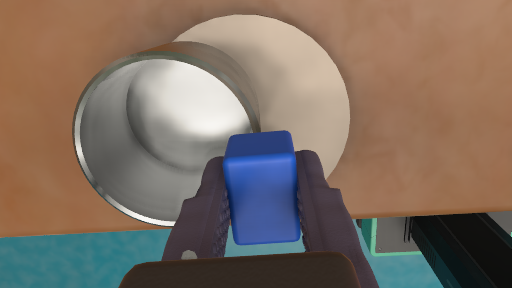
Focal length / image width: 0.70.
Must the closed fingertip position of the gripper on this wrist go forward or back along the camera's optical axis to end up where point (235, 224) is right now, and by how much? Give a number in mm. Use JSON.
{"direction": "back", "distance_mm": 24}

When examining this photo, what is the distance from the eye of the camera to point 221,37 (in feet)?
0.779

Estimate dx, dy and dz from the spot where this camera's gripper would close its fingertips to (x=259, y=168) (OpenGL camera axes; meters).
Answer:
(-0.002, 0.003, 0.034)

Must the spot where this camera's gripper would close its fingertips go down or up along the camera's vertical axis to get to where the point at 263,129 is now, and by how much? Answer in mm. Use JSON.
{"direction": "up", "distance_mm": 22}

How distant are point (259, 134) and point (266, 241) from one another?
4.5 centimetres

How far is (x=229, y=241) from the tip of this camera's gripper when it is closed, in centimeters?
119.4

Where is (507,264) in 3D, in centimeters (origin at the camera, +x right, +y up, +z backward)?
(51.8, -24.8, -74.3)

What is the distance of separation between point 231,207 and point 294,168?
0.029 m

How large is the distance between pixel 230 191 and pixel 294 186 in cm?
2.5

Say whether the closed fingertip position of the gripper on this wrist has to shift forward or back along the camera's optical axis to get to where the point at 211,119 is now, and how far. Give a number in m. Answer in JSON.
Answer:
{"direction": "forward", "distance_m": 0.084}

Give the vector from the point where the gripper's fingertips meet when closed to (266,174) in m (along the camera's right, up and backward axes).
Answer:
(0.001, 0.001, 0.033)

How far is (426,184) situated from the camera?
29.2 cm

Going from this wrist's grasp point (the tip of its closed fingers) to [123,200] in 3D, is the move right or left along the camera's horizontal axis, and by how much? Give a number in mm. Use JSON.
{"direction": "left", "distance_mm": 80}

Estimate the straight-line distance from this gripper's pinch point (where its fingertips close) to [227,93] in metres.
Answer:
0.092

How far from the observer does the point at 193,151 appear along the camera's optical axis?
261 mm

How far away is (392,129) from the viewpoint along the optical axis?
275 mm

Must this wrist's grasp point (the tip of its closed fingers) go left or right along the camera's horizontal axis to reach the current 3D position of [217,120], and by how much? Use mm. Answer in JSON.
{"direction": "left", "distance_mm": 30}

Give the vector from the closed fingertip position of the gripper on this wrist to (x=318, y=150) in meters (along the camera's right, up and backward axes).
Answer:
(0.043, 0.007, -0.098)

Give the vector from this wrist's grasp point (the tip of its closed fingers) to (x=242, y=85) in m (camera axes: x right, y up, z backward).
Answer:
(-0.011, 0.043, -0.025)

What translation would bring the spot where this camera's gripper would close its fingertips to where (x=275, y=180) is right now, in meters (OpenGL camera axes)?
(0.004, -0.002, 0.032)
